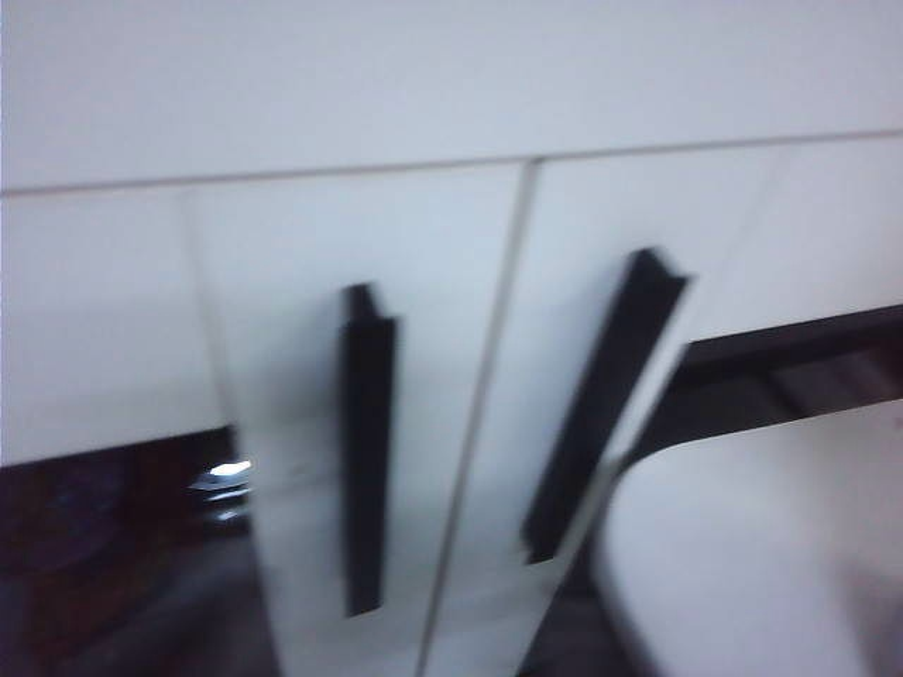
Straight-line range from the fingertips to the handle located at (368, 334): 5 cm.
